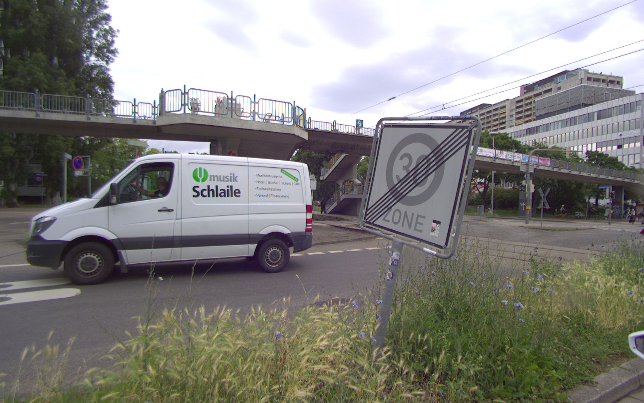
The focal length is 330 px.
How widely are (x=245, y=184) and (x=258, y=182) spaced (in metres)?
0.27

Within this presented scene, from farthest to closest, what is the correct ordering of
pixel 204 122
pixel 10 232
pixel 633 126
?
pixel 633 126 → pixel 10 232 → pixel 204 122

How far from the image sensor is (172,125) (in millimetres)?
12553

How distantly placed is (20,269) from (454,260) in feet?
30.5

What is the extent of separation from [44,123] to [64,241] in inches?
685

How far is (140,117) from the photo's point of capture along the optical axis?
18791 mm

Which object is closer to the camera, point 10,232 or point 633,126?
point 10,232

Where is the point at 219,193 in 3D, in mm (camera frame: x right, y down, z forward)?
(-2048, -190, 6422)

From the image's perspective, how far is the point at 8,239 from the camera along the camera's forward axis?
11082 millimetres

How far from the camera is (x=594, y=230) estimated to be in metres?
17.1

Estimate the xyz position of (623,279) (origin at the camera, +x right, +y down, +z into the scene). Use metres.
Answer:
(4.00, 0.97, 4.42)

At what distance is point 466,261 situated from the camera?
324 inches

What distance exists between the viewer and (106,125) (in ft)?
62.9

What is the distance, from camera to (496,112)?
2082 millimetres

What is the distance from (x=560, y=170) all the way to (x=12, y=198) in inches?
2433

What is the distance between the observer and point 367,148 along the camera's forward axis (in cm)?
2693

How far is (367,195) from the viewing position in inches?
99.8

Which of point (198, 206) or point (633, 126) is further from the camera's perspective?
point (633, 126)

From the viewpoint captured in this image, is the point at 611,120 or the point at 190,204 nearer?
the point at 190,204

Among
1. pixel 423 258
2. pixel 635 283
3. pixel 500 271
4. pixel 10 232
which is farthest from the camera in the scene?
pixel 10 232

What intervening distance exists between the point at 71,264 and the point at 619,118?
105 metres

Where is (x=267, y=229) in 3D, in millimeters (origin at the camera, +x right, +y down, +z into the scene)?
(-1198, 508, 6922)

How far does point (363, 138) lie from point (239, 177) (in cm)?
1935
